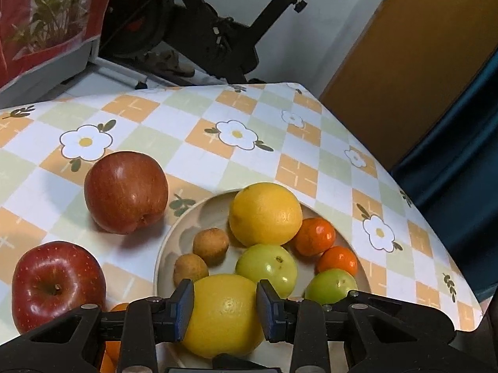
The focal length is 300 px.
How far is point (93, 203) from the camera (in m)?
0.193
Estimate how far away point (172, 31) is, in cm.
100.7
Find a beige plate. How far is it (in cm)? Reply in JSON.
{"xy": [210, 213], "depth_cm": 24.8}
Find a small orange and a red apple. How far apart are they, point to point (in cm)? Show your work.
Small orange: at (315, 236), depth ≈ 24.7 cm
Red apple: at (57, 277), depth ≈ 14.1 cm
Offset across the image ≈ 17.1 cm
Depth offset = 24.7 - 14.1 = 10.6 cm
Straight-line distance = √(offset across the image² + depth offset²) = √(17.1² + 10.6²) = 20.1 cm
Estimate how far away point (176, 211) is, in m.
0.261
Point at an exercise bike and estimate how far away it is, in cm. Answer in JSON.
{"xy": [143, 16], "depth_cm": 94.4}
